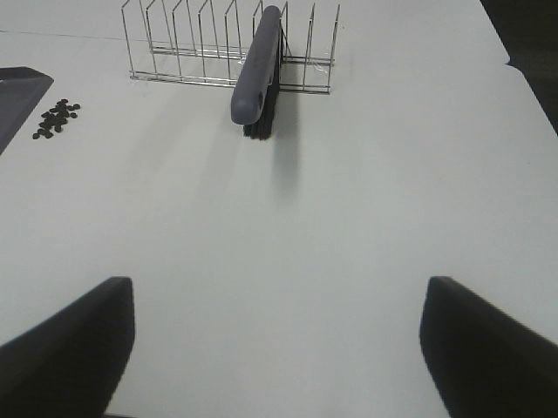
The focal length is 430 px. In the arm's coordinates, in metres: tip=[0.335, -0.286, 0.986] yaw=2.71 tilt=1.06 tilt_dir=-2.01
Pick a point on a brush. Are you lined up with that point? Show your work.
Brush: at (259, 73)
Going straight down, the gripper lands: below the image
Error right in the image: about -0.013 m
Error up in the image: about 0.317 m
Image right, in the arm's axes = (cos(yaw), sin(yaw)) = (cos(2.71), sin(2.71)) = (-0.908, 0.418)
Image up, in the arm's axes = (-sin(yaw), cos(yaw)) = (-0.418, -0.908)
Move = error right * image right + error up * image up = -0.013 * (-0.908, 0.418) + 0.317 * (-0.418, -0.908) = (-0.121, -0.293) m
New position = tip + move = (0.335, -0.286) + (-0.121, -0.293) = (0.214, -0.579) m
Distance to move = sqrt((-0.121)^2 + (-0.293)^2) = 0.317 m
Lined up (within 0.02 m)? 0.317 >= 0.02, so no
